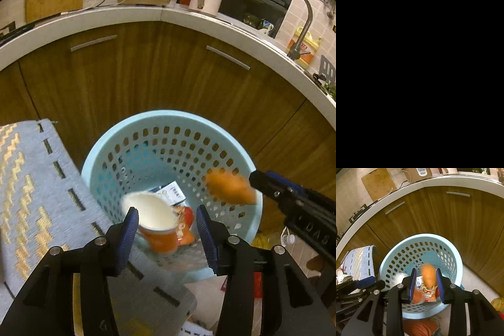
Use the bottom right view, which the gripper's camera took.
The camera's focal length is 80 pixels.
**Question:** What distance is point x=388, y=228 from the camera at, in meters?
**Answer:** About 0.488 meters.

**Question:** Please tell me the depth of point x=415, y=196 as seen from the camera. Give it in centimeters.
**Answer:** Point x=415, y=196 sits about 44.2 centimeters away.

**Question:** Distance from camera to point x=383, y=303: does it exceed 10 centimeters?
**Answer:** no

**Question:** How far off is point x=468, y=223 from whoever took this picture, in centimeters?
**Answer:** That's 35.7 centimeters.

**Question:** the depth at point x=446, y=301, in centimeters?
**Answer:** It's about 6.3 centimeters away.

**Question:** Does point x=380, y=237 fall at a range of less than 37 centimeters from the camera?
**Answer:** no

